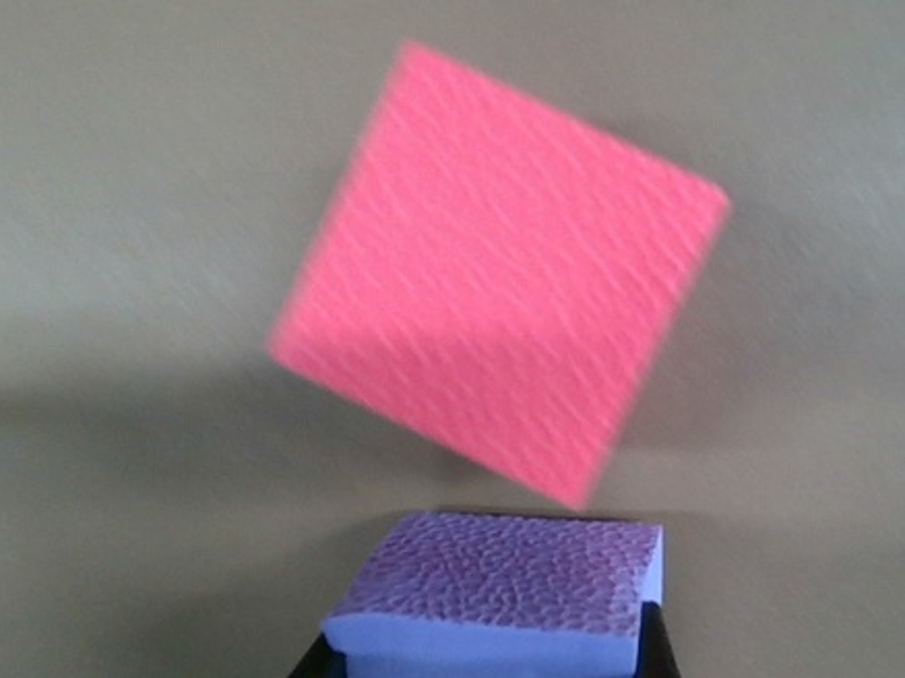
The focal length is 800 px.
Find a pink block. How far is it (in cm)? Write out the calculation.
Position in the image: (505, 259)
Edge pixels: (338, 199), (656, 352)
Apparent size = √((656 - 338)² + (352 - 199)²) = 353 px
Real size ≈ 6.1 cm
Depth = focal length · real size / apparent size = 800 · 6.1 / 353 = 13.8 cm
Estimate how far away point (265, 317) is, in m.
0.202
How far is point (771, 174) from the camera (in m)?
0.192
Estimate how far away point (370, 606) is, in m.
0.137
